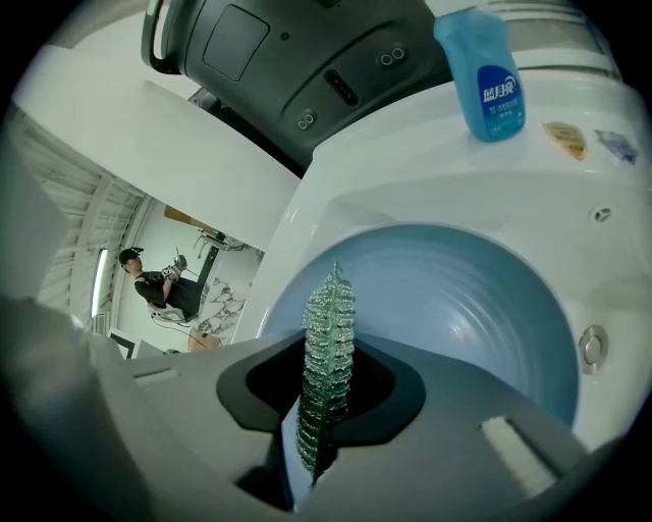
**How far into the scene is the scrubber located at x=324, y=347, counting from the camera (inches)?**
Estimated at 3.0 in.

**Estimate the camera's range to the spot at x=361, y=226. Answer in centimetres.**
Close to 20.5 cm.

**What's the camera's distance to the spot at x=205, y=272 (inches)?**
Around 45.8 in.

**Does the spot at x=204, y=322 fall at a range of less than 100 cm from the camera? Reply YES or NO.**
YES.

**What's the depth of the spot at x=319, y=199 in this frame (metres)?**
0.200 m.

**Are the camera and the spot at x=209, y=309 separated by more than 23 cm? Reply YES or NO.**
YES.

